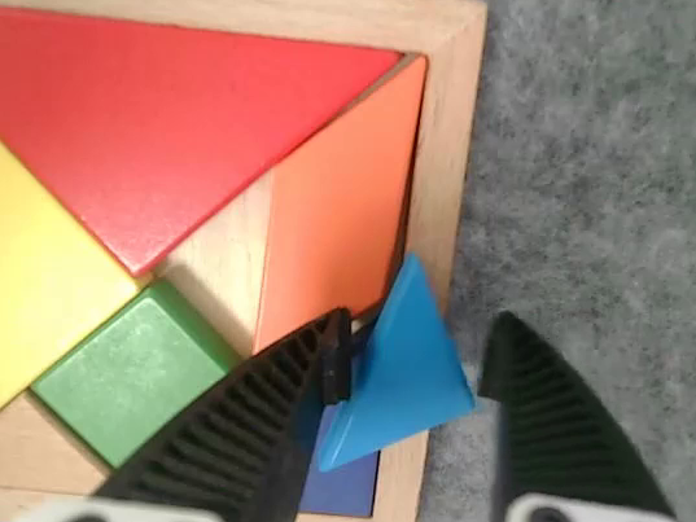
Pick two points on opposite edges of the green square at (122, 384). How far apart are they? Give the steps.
Real span ≈ 3.8 cm
Opposite edges: (70, 429), (200, 317)
Span in the image = √((200 − 70)² + (429 − 317)²) = 172 px
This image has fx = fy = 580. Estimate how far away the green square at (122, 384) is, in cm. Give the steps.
Depth = focal length × real span / span in the image = 580 × 3.8 / 172 = 12.8 cm
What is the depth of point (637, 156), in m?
0.119
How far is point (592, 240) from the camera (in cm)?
12.3
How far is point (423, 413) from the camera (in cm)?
11.2
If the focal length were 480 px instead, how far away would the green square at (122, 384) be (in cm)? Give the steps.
Depth = focal length × real span / span in the image = 480 × 3.8 / 172 = 10.6 cm
